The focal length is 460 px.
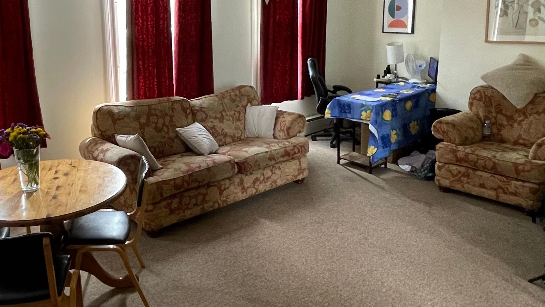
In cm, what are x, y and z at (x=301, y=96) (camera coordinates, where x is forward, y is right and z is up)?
(573, 32, 73)

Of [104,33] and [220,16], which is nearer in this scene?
[104,33]

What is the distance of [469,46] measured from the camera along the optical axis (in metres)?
4.78

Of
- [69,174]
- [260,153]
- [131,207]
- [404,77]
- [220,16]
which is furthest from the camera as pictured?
[404,77]

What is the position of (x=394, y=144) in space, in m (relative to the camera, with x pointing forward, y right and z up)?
(4.70, 1.16, 0.12)

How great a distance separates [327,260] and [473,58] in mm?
2854

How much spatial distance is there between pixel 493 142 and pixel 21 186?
398 cm

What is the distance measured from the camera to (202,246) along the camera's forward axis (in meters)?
3.25

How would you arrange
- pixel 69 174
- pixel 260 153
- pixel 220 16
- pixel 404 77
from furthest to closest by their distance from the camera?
pixel 404 77, pixel 220 16, pixel 260 153, pixel 69 174

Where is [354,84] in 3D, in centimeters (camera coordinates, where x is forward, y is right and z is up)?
(637, 108, 97)

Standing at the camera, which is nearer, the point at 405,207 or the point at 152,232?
the point at 152,232

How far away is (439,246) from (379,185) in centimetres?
111

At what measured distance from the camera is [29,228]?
2.58 metres

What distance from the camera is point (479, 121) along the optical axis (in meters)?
4.49

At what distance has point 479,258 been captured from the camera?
326cm

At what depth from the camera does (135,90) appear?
3.98 meters

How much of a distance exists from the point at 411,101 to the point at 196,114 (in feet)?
7.22

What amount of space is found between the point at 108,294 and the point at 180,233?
0.86m

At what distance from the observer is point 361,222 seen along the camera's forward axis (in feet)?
12.1

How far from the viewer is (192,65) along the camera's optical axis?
4.36 meters

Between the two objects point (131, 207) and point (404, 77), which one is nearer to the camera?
point (131, 207)

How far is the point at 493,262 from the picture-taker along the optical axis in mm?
3231

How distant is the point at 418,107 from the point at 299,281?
2.79 meters
